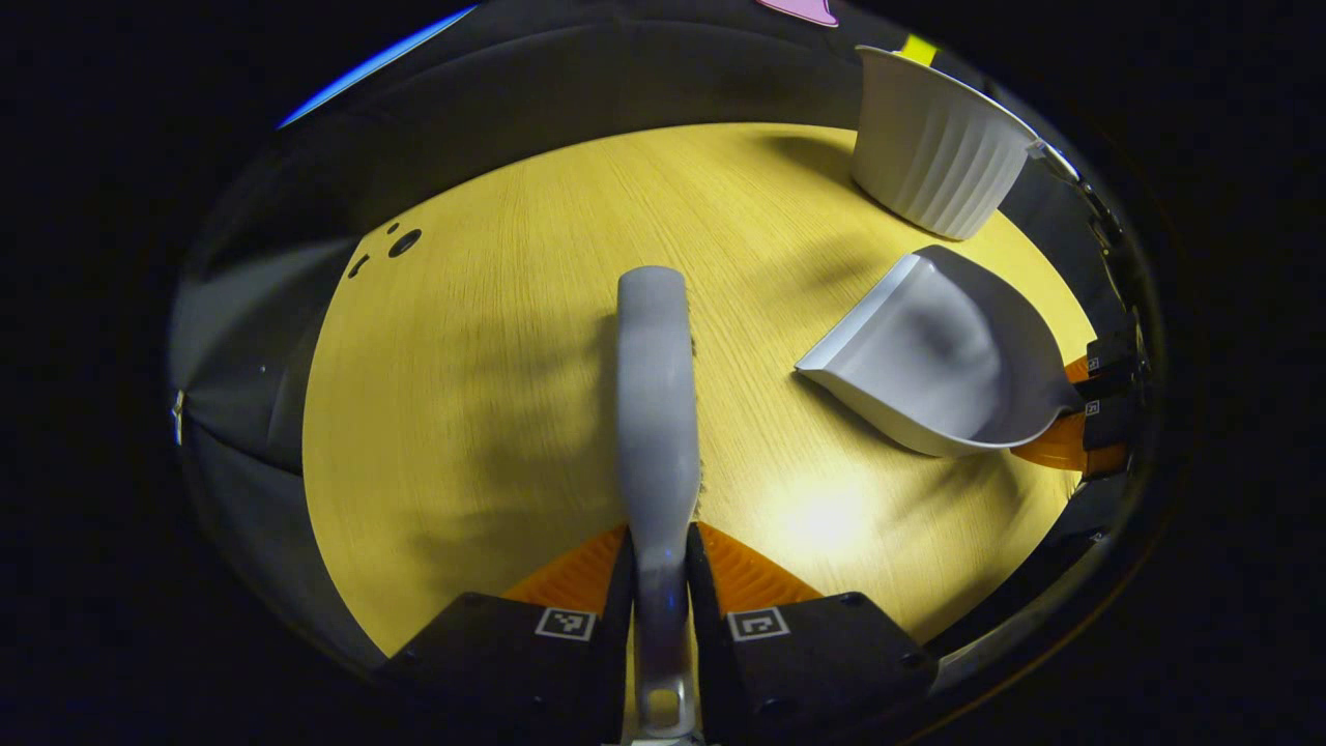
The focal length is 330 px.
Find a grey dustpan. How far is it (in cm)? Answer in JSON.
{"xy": [938, 357], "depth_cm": 18.8}
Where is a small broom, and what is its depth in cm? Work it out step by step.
Location: (657, 415)
Edge pixels: (625, 504), (696, 502)
Size in pixels = sqrt((696 - 625)**2 + (504 - 502)**2) = 71 px
Actual size ~ 2.5 cm
Depth = focal length * actual size / size in pixels = 330 * 2.5 / 71 = 11.6 cm
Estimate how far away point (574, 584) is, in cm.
8.8
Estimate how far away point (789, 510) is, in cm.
15.9
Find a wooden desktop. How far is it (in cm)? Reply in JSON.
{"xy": [488, 343], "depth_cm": 20.8}
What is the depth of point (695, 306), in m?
0.212
